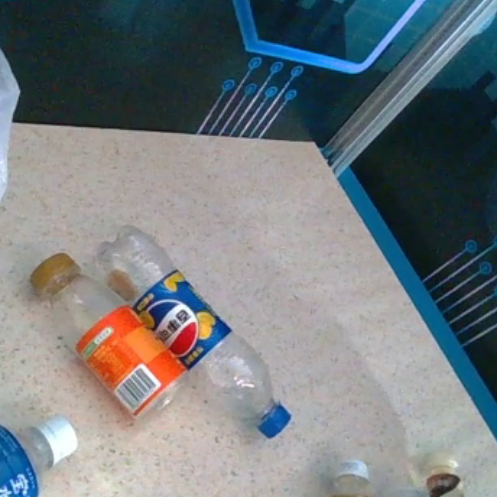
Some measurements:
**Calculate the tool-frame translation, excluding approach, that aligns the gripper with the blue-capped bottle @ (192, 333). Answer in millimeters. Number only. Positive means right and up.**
-65, -215

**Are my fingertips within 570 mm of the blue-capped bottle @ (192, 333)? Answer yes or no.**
yes

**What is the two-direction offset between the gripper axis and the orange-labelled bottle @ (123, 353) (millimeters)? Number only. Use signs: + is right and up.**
-113, -200

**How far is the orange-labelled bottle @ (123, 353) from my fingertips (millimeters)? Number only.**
370

